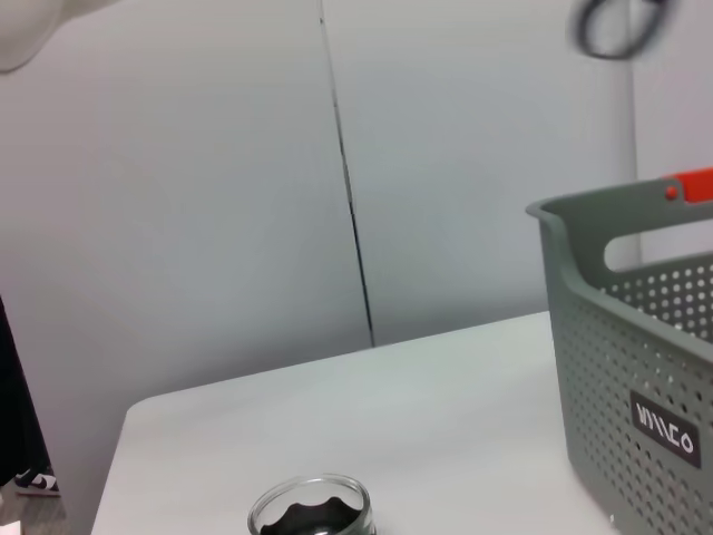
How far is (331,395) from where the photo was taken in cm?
67.9

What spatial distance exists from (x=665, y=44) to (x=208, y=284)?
0.56 m

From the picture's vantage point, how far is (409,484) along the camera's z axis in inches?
19.93

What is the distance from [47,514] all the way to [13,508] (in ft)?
0.42

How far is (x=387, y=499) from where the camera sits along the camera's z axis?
1.613 feet

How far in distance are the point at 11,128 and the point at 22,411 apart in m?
0.39

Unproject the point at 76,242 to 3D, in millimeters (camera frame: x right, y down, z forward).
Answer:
(-310, -30, 735)

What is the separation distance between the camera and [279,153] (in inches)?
30.07

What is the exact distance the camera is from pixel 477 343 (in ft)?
2.47

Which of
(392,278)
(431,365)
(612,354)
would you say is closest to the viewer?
(612,354)

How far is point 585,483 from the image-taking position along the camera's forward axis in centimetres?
45.8

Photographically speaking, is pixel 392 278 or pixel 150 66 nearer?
pixel 150 66

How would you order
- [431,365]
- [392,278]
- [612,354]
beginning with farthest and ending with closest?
[392,278] → [431,365] → [612,354]

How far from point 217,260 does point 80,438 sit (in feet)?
0.84

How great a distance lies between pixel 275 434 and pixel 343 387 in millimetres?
100

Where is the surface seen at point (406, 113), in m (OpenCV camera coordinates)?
(0.049, -0.181, 0.781)

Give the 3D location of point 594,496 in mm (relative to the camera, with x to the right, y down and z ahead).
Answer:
(150, 148, 445)

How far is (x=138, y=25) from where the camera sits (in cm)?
70.5

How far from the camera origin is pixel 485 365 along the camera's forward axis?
0.69 m

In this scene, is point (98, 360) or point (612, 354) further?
point (98, 360)

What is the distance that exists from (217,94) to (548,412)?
1.547 ft

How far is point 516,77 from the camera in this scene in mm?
787
